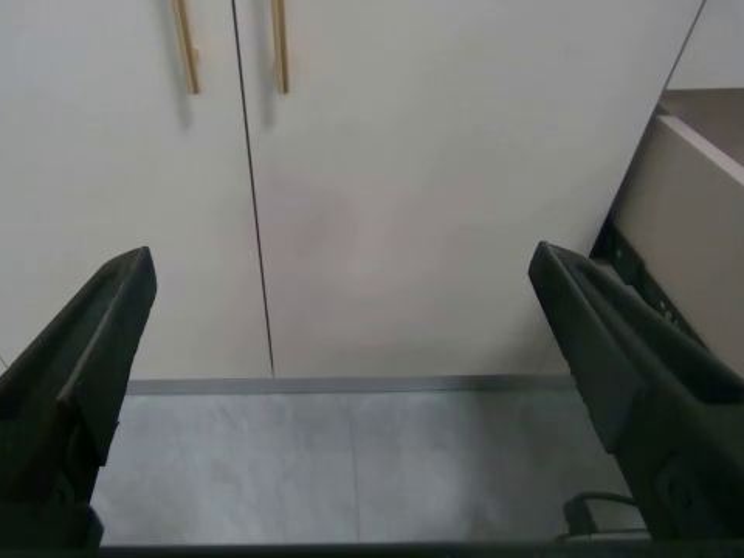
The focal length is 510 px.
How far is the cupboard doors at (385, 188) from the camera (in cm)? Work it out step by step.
Real size: about 38.3 cm
Endpoints: (256, 188), (617, 188)
Size in the image = 617 - 256 = 361 px
Depth = focal length * real size / size in the image = 510 * 38.3 / 361 = 54.1 cm
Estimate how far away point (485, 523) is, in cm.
70.9
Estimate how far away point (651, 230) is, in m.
0.519
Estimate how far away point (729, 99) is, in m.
0.566
